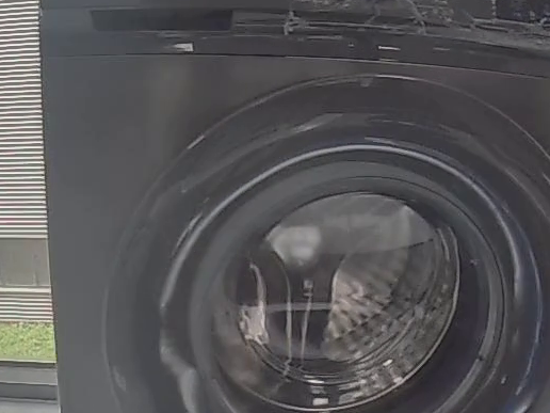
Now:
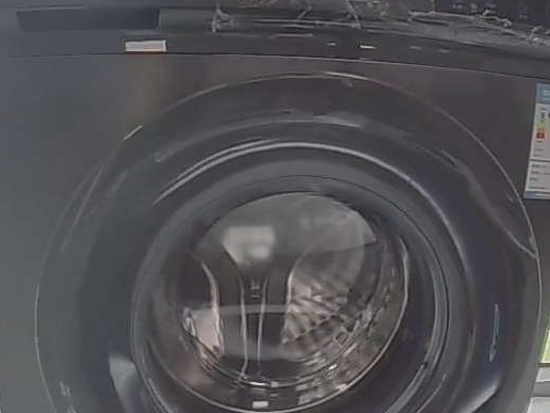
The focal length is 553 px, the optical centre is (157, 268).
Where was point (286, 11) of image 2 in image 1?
[355, 15]
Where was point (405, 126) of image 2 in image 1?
[466, 130]
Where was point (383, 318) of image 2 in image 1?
[432, 318]
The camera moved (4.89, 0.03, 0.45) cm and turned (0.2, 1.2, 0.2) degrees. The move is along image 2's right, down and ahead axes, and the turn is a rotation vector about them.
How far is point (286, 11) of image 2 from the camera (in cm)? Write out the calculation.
In image 1: (355, 15)
Lens distortion: too large to triangulate
Estimated depth ≈ 41.7 cm
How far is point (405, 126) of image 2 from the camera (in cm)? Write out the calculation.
In image 1: (466, 130)
Lens distortion: too large to triangulate
Estimated depth ≈ 43.0 cm
